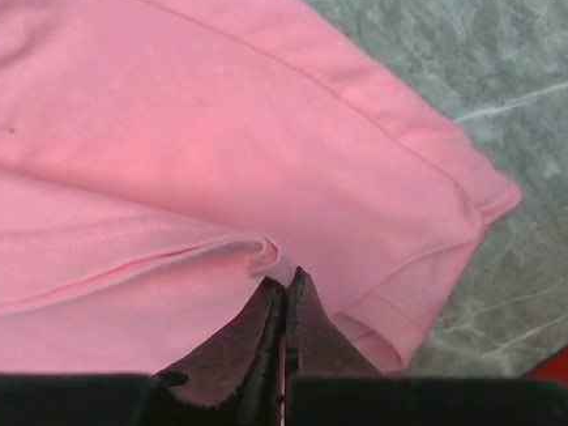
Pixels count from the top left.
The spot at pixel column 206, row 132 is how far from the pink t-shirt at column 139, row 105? Around 1.0 inches
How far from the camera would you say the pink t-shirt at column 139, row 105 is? Around 7.5 inches
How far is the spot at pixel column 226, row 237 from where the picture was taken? Around 7.4 inches
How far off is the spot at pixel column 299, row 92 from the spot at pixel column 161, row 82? Around 2.0 inches
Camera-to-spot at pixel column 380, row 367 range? Around 9.3 inches
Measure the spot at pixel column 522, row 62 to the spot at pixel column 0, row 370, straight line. Around 9.8 inches
